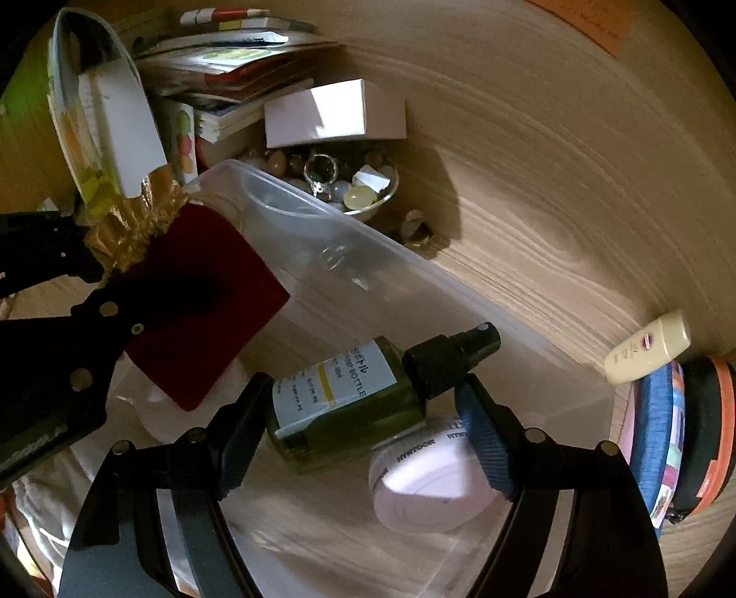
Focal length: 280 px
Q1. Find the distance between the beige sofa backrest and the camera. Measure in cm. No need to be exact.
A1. not in this picture

Q2. Length of the straight line joining point (140,249) and the single pale pink round jar at (432,488) (cm)? No need to be exact.
A2. 13

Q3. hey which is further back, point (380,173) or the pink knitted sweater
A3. pink knitted sweater not found

Q4. Locate the white label and estimate the distance from the camera (cm).
A4. (350,390), 9 cm

